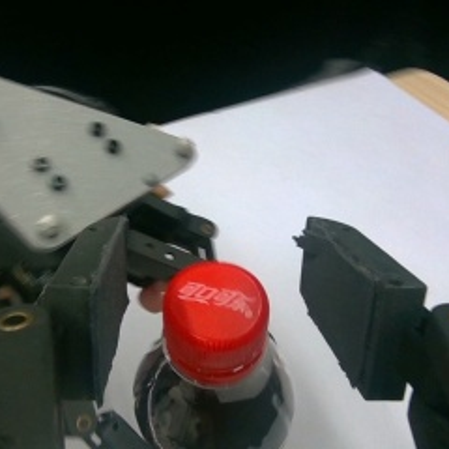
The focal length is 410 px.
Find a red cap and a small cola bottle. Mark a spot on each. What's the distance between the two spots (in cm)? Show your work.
Red cap: pixel (216, 311), depth ≈ 9.0 cm
Small cola bottle: pixel (210, 388), depth ≈ 10.1 cm
Difference in the image plane ≈ 2.1 cm
Depth difference = 10.1 - 9.0 = 1.1 cm
Total distance = √(difference in the image plane² + depth difference²) = √(2.1² + 1.1²) = 2.4 cm
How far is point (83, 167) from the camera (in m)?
0.126
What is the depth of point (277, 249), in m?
0.372
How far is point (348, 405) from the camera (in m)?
0.278
